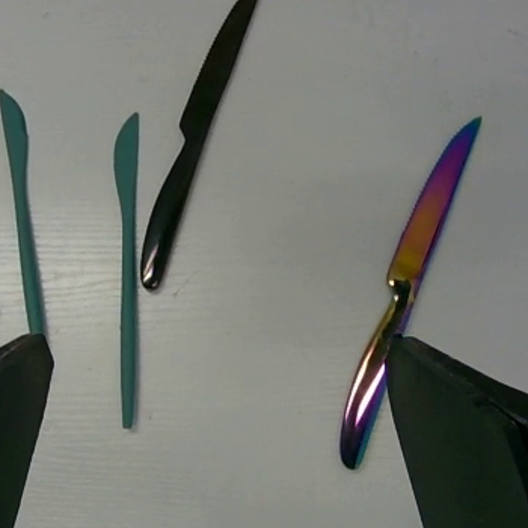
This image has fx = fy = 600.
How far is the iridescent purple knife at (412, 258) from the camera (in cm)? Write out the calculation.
Actual size ≈ 19.6 cm
Endpoints: (341, 460), (456, 135)
Size in pixels = sqrt((456 - 341)^2 + (460 - 135)^2) = 345 px
Distance from the camera = focal length * actual size / size in pixels = 600 * 19.6 / 345 = 34.1 cm
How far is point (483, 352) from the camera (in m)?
0.313
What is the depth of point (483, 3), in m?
0.370
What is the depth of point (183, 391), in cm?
31.9
